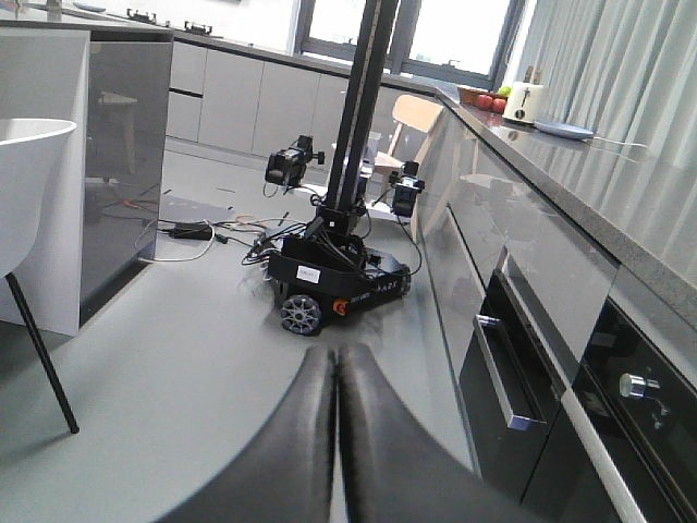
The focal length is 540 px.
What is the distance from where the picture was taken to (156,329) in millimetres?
1825

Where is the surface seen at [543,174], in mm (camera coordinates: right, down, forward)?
(474, -143, 1224)

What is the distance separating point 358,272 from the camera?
202.4 cm

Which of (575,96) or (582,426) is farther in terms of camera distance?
(575,96)

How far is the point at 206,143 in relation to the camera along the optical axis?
4101 millimetres

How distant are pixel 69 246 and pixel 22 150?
79.8 cm

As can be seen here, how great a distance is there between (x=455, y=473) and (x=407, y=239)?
10.700 feet

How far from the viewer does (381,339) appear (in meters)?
2.07

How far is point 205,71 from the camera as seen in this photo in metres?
3.91

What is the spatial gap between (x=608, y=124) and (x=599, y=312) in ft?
6.21

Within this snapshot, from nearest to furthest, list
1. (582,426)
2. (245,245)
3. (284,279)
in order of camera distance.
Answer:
1. (582,426)
2. (284,279)
3. (245,245)

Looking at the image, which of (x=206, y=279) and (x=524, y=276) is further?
(x=206, y=279)

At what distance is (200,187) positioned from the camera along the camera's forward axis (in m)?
3.44

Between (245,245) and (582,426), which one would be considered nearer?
(582,426)

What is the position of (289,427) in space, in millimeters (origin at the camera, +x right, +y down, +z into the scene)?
(-7, 29, 82)

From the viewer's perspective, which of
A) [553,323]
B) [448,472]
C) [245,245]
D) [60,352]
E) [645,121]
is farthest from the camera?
[245,245]

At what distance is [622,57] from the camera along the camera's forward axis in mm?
2475

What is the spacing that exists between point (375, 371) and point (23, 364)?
5.646 feet

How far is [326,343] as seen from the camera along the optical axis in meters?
1.97

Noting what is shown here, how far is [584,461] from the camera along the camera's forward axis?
2.659ft

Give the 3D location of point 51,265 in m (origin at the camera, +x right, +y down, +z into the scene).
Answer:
(-0.852, 0.082, 1.640)

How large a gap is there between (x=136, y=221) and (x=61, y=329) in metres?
0.50

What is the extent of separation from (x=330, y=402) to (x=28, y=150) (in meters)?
0.97
